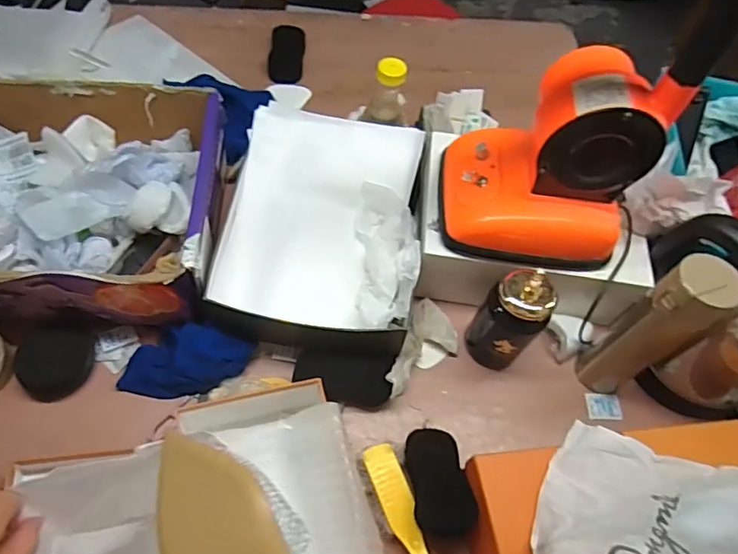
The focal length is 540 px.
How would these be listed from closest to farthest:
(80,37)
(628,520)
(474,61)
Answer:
(628,520)
(80,37)
(474,61)

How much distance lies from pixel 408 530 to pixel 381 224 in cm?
37.9

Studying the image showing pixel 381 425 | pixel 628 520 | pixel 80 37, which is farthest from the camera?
pixel 80 37

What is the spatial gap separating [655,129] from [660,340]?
0.233 meters

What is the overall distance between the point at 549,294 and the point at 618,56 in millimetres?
270

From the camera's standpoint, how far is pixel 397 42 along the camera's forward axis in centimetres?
110.2

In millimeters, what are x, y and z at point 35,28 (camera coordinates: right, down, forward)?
(-619, -459, 983)

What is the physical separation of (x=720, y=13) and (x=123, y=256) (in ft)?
2.380

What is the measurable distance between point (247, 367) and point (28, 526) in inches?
13.85

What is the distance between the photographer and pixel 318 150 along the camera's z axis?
0.781 meters

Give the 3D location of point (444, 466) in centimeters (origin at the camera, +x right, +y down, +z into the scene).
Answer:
(8.7, 22.4, 63.2)

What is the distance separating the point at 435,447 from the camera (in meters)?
0.638

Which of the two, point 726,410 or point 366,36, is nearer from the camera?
point 726,410

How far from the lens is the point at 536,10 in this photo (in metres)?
2.576

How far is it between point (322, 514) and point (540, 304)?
0.341m

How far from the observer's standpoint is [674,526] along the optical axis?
498 mm

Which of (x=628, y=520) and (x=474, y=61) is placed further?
(x=474, y=61)

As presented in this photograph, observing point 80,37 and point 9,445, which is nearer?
point 9,445

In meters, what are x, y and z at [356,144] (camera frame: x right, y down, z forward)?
(-0.019, -0.187, 0.780)

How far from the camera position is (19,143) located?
2.552 ft

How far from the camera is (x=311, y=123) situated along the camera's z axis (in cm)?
79.1

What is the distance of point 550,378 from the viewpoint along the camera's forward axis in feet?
2.472

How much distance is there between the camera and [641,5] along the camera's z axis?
2.323m
